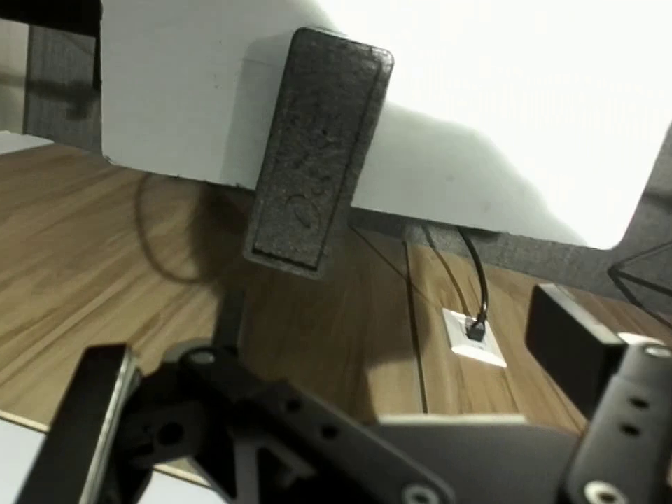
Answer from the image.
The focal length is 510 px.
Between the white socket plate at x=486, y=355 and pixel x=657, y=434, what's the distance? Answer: Around 0.731 m.
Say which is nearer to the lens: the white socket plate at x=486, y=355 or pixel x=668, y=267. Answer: The white socket plate at x=486, y=355 is in front.
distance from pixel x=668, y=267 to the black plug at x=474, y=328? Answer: About 0.668 m apart.
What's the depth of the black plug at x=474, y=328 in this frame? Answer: Close to 0.819 m.
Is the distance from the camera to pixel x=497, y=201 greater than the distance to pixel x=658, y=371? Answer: Yes
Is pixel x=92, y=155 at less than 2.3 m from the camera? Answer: Yes
